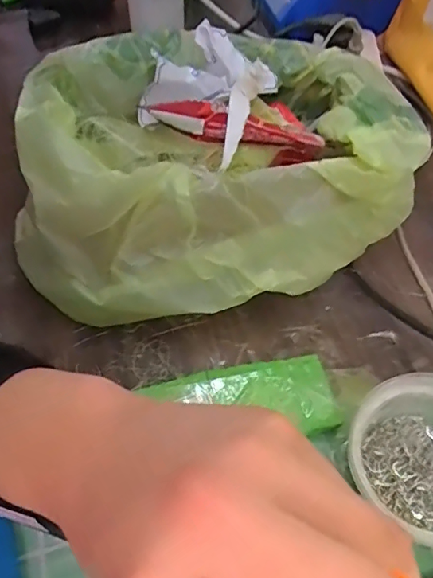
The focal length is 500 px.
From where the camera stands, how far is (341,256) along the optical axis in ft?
1.283

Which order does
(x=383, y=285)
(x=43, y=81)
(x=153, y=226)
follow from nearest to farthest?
(x=153, y=226), (x=43, y=81), (x=383, y=285)

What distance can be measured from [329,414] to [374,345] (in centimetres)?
8.2

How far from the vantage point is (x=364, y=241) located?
390 mm

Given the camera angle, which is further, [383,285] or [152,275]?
[383,285]

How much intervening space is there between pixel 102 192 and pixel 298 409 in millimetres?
194

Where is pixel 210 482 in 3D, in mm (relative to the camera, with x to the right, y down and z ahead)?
(-2, 52, 131)

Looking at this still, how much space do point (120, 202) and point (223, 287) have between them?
0.307 ft

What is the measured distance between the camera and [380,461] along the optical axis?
0.305 meters

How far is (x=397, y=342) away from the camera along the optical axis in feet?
1.273

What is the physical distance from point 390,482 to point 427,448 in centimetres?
3.5

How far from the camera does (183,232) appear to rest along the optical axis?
345 millimetres

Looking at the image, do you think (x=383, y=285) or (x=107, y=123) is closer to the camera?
(x=107, y=123)

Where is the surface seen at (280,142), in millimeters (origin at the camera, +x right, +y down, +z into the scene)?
(46, -103, 361)

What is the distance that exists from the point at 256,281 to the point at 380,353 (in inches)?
4.49

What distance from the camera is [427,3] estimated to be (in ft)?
1.803

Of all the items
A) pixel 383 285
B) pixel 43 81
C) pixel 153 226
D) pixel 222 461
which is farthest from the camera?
pixel 383 285

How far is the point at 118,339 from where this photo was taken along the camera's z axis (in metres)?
0.383

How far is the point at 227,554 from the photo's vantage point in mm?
119

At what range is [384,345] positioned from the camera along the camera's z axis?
38.7 centimetres

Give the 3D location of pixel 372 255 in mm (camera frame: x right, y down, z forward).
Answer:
(134, -29, 430)

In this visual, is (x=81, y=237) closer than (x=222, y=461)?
No

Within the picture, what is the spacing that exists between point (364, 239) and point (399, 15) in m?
0.359
